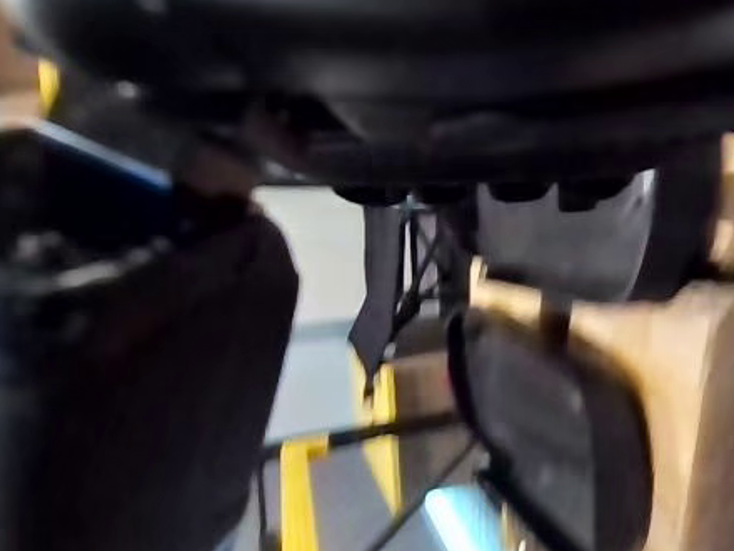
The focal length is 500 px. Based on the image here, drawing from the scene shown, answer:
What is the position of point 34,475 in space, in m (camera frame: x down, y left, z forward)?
(0.018, 0.030, 0.049)

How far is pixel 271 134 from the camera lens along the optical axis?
0.212ft

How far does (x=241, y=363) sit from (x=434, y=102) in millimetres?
40

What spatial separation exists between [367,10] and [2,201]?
0.039m

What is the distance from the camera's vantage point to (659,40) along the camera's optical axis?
4.6 centimetres

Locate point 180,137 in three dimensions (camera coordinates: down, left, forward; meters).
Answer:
(-0.016, 0.021, 0.062)

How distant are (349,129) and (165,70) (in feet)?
0.066

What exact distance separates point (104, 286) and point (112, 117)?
0.074 feet

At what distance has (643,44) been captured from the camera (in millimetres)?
47

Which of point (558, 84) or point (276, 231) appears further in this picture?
point (276, 231)

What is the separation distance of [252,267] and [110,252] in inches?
0.66

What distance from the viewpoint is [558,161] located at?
66 mm

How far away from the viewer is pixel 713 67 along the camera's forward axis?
0.048m

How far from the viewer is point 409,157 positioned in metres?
0.068

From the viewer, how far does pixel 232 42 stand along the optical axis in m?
0.052

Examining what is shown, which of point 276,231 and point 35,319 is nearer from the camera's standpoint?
point 35,319

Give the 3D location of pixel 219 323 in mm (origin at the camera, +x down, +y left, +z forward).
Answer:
(6, 17, 63)

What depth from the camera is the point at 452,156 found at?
6.7cm

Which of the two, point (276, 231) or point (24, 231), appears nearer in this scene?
point (24, 231)

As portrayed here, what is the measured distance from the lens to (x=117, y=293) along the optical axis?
0.051 meters
